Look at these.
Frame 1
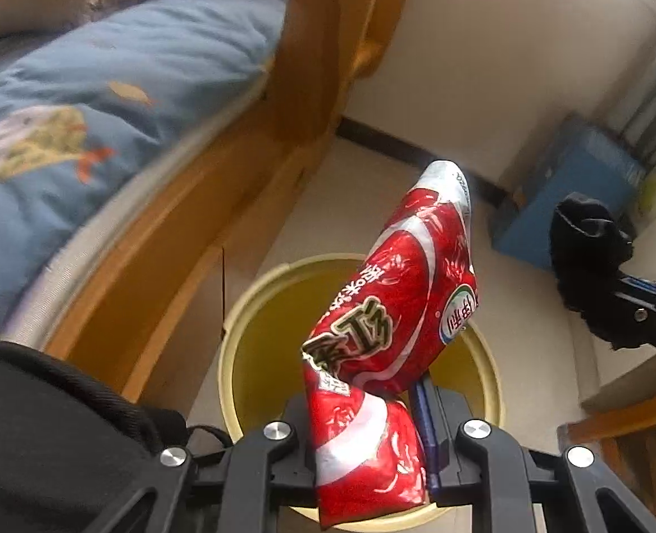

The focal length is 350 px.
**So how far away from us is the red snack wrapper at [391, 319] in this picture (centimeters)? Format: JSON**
{"answer_cm": 9.0}

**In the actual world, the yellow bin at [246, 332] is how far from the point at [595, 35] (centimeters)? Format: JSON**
{"answer_cm": 108.1}

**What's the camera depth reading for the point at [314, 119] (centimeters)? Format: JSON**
{"answer_cm": 43.7}

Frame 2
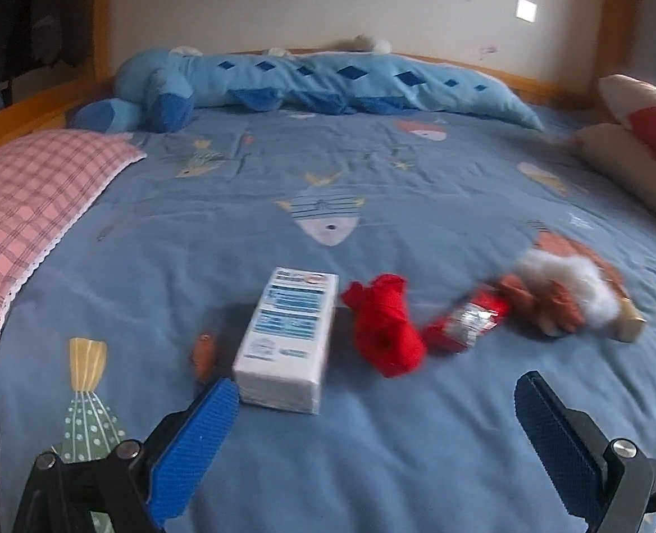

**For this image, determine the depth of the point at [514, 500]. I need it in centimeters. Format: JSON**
{"answer_cm": 15.6}

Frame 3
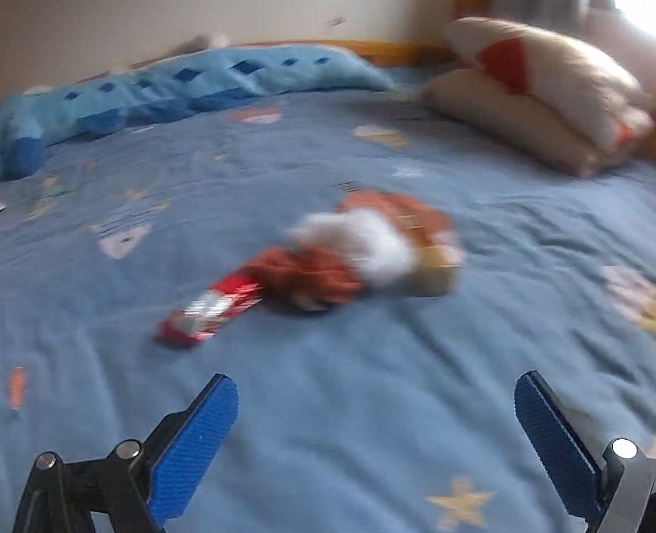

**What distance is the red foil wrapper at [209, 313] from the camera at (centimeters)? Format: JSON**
{"answer_cm": 24.0}

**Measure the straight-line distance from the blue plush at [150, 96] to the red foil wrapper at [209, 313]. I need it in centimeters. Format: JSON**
{"answer_cm": 88.2}

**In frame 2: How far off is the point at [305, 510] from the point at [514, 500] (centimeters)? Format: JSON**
{"answer_cm": 13.0}

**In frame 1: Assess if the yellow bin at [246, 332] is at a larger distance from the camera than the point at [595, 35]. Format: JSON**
{"answer": false}

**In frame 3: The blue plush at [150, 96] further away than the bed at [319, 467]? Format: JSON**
{"answer": true}

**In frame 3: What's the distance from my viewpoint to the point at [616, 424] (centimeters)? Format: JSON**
{"answer_cm": 18.1}

